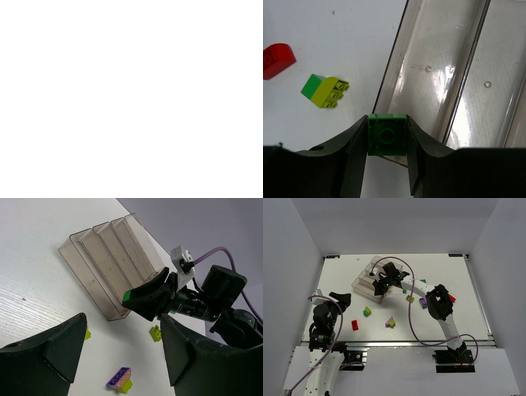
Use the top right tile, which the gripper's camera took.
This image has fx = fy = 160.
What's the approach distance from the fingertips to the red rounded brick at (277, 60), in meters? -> 0.118m
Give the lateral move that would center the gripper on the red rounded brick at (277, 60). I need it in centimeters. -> 17.2cm left
